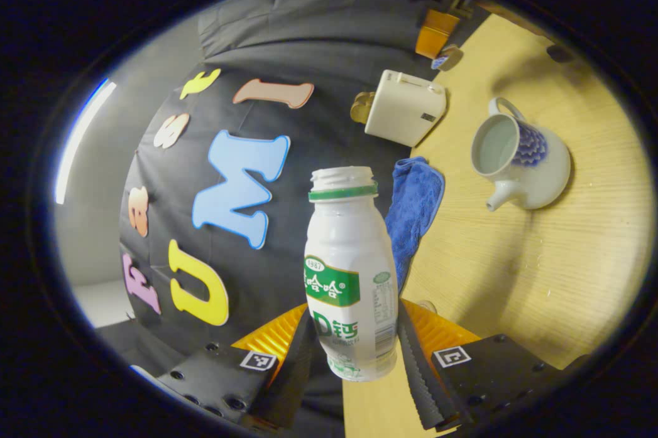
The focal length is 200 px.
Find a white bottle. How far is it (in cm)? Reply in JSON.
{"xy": [349, 275], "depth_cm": 9.6}
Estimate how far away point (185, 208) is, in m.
0.542
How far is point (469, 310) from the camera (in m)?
0.180
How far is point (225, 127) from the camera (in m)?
0.568
